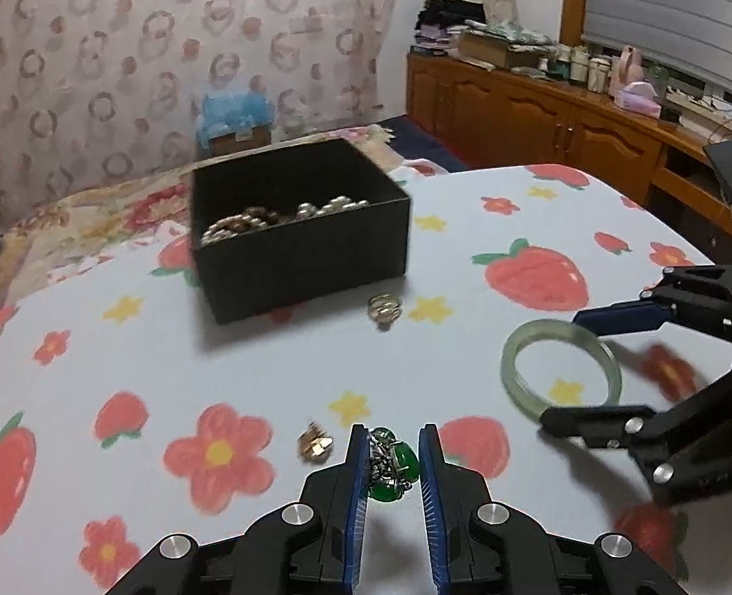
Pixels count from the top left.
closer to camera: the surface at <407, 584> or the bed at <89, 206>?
the surface at <407, 584>
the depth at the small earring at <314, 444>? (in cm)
17.1 centimeters
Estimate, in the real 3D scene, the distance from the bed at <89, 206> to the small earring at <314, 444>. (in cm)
127.2 centimeters
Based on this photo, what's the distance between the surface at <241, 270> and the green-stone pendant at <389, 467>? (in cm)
14.3 centimeters
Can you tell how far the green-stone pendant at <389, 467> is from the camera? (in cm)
11.5 centimeters
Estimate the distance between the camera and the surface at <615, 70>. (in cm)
120.3 centimeters
